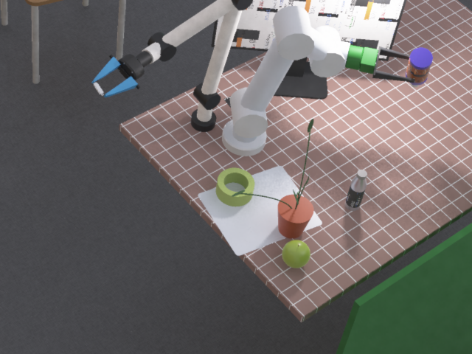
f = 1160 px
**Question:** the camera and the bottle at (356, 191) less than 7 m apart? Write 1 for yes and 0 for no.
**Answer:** 1

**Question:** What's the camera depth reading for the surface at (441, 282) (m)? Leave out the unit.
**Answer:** 3.36

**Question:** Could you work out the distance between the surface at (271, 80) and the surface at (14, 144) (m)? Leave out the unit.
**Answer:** 1.56

